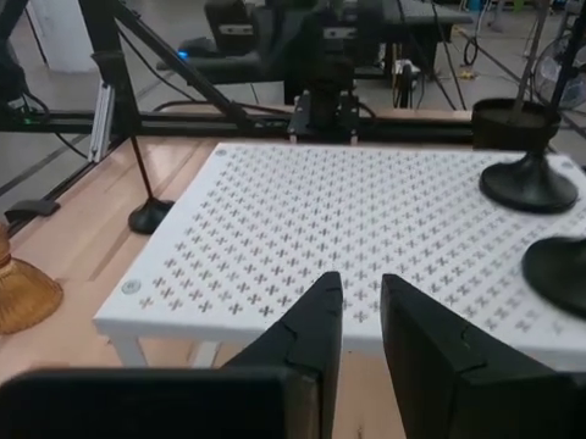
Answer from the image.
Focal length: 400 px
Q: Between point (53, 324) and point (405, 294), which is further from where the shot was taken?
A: point (53, 324)
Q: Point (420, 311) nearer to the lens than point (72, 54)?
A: yep
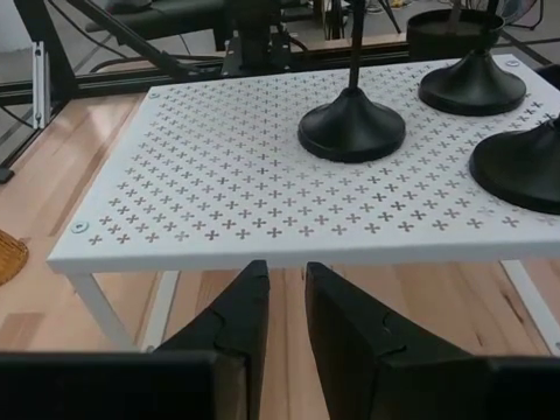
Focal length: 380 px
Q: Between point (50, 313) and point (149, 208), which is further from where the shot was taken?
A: point (50, 313)
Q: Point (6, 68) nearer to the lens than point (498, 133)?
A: nope
